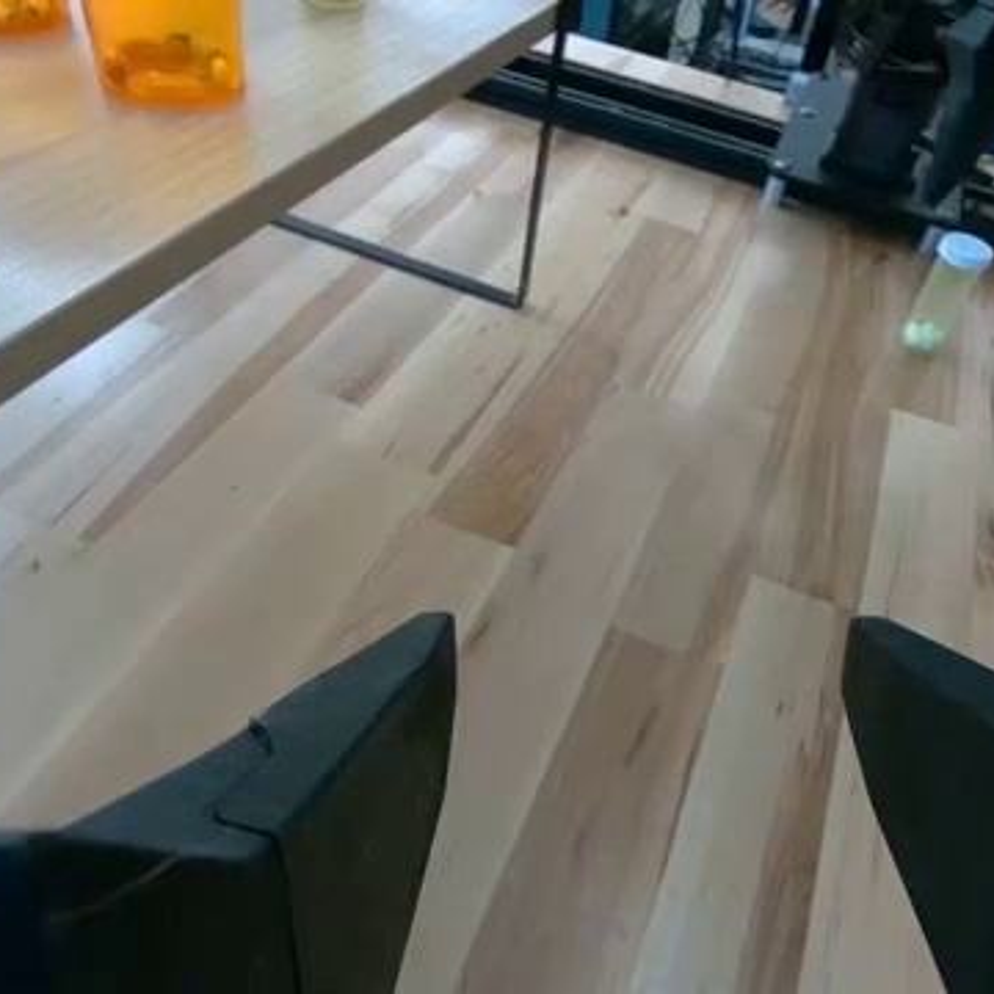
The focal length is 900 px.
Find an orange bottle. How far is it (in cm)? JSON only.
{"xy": [167, 42], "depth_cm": 23.7}
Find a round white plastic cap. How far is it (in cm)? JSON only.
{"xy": [962, 249], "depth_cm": 46.2}
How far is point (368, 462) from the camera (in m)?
0.368
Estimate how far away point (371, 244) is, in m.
0.486
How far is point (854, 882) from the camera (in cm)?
27.3
